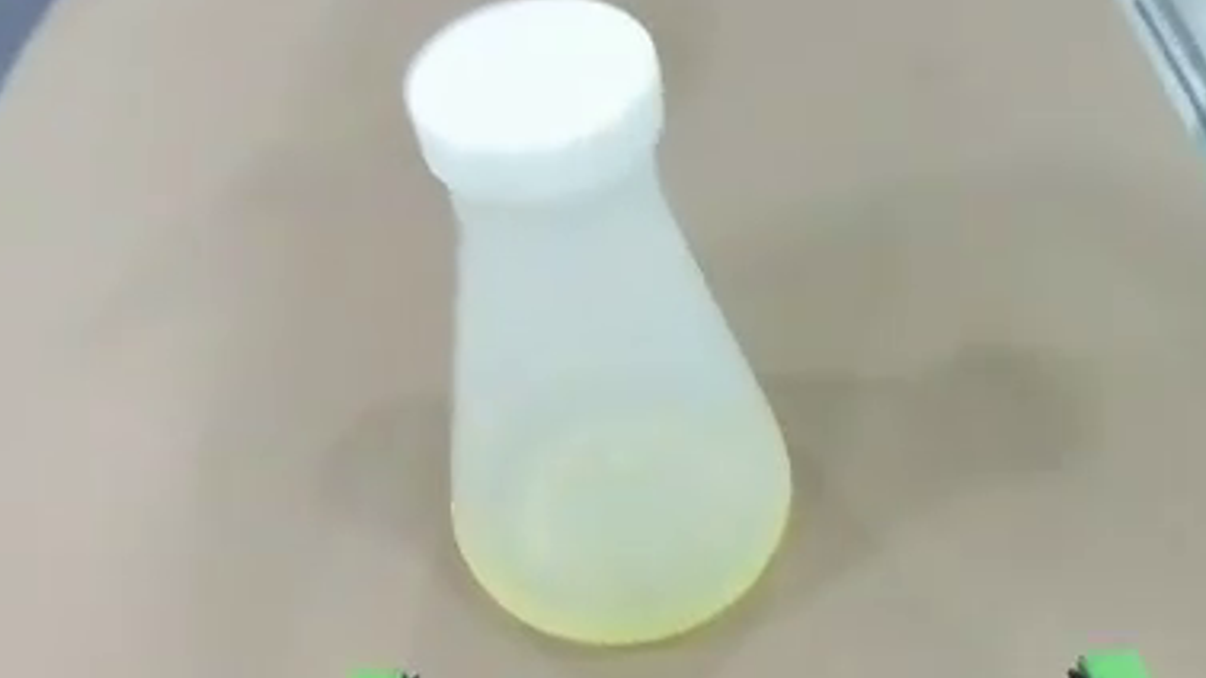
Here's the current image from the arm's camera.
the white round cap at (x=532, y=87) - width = 5.0 cm
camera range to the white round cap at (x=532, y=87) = 22.2 cm
